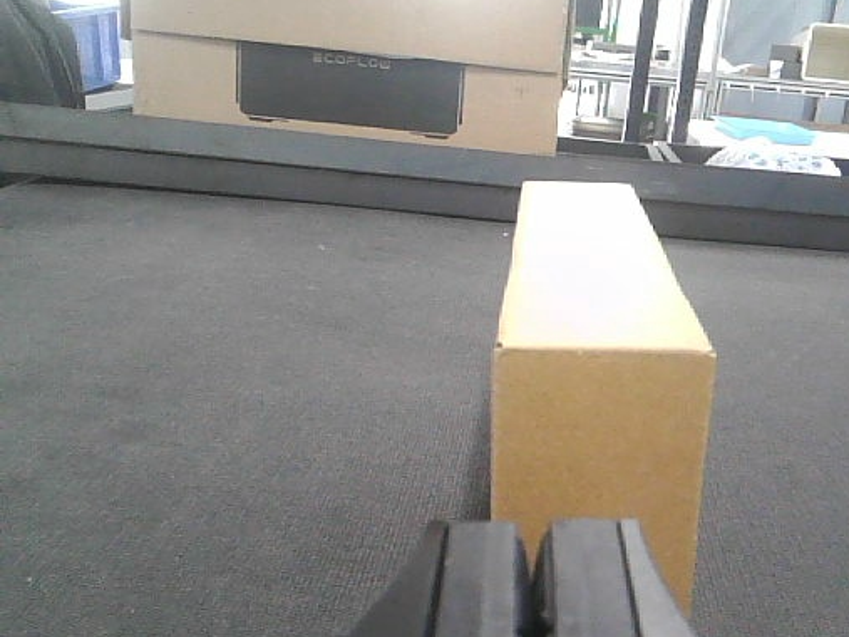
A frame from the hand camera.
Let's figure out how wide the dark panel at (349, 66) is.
7.8 centimeters, roughly.
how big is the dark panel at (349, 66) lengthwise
Best guess, 25.6 centimeters.
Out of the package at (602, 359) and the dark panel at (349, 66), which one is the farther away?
The farther one is the dark panel.
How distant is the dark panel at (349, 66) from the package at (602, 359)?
roughly 81.6 centimeters
